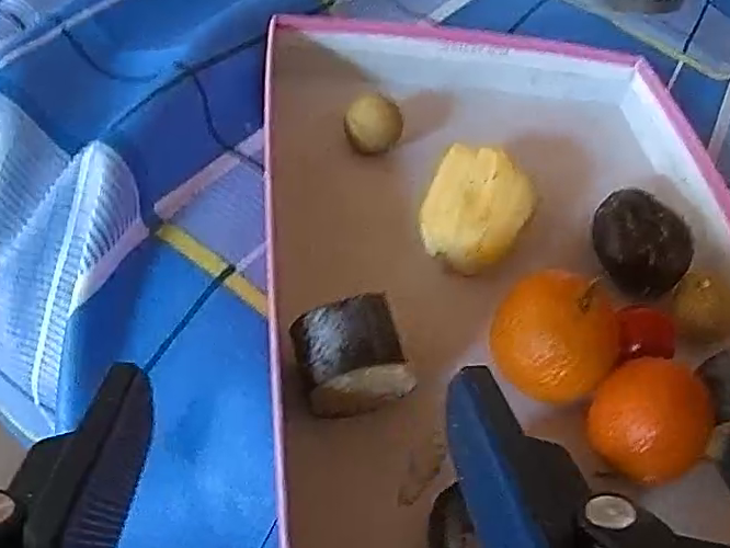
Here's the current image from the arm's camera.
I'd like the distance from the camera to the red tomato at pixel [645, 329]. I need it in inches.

7.7 inches.

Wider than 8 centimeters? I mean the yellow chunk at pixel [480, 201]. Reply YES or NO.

NO.

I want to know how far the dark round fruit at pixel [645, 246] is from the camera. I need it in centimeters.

21.8 centimeters.

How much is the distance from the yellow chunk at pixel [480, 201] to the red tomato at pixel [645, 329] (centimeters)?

7.1 centimeters.

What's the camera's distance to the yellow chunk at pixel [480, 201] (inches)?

8.8 inches.

